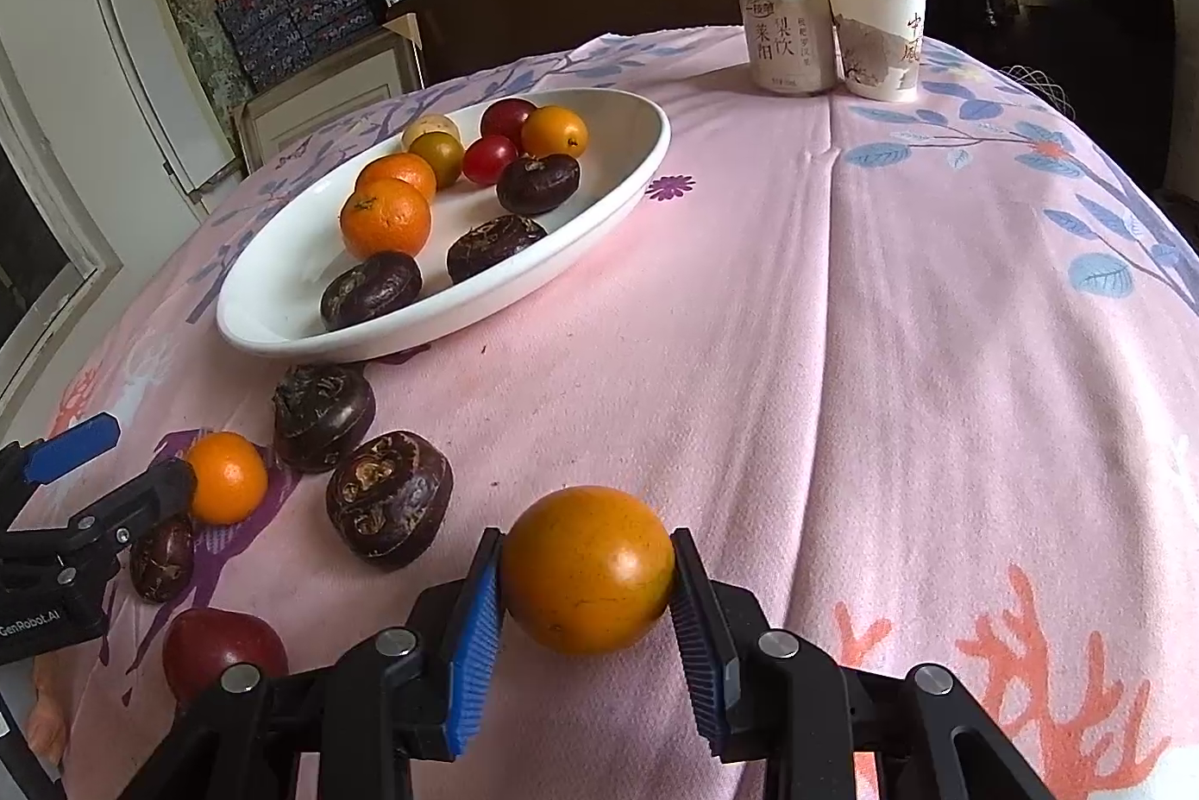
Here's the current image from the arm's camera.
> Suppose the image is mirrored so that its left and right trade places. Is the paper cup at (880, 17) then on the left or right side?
Left.
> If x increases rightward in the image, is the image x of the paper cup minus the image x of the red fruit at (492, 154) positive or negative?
Positive.
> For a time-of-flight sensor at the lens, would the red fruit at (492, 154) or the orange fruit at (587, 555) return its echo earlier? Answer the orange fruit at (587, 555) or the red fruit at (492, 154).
The orange fruit.
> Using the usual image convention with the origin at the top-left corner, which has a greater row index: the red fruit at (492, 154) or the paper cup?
The red fruit.
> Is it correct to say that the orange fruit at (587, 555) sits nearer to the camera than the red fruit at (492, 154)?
Yes.
